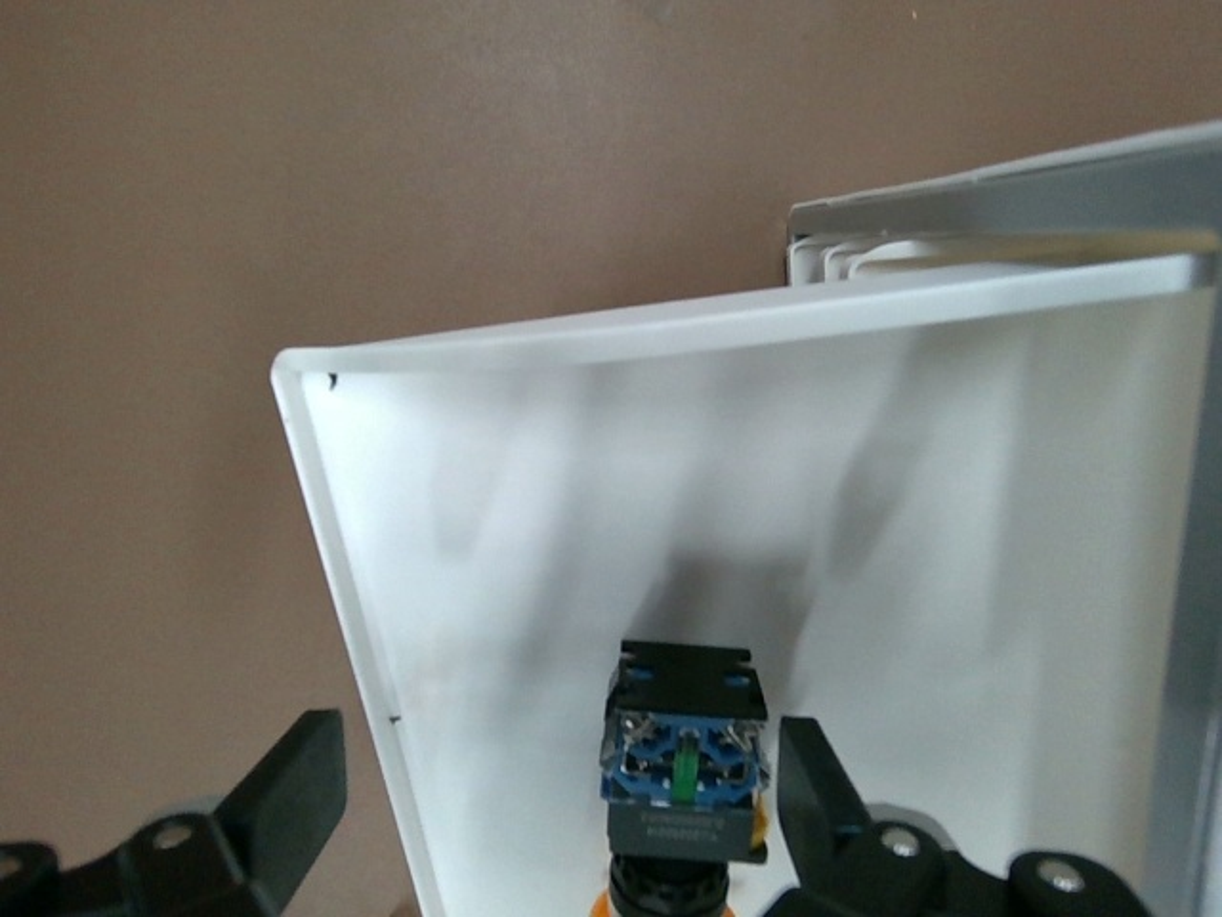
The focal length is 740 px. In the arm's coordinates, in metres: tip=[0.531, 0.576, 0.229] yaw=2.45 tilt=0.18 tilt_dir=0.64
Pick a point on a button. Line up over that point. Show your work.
Button: pixel (686, 753)
Spot straight below the gripper: (576, 666)
Offset right in the image ~ 0.026 m
Offset up in the image ~ -0.002 m
Image right, in the arm's axes = (cos(yaw), sin(yaw)) = (cos(2.45), sin(2.45)) = (-0.770, 0.638)
Image up, in the arm's axes = (-sin(yaw), cos(yaw)) = (-0.638, -0.770)
Move = offset right * image right + offset up * image up = 0.026 * (-0.770, 0.638) + (-0.002) * (-0.638, -0.770) = (-0.019, 0.018) m
Goal = tip + move = (0.531, 0.576) + (-0.019, 0.018) = (0.512, 0.594) m
Length of the move = sqrt((-0.019)**2 + 0.018**2) = 0.026 m
Already lined up (within 0.02 m)? 0.026 >= 0.02, so no
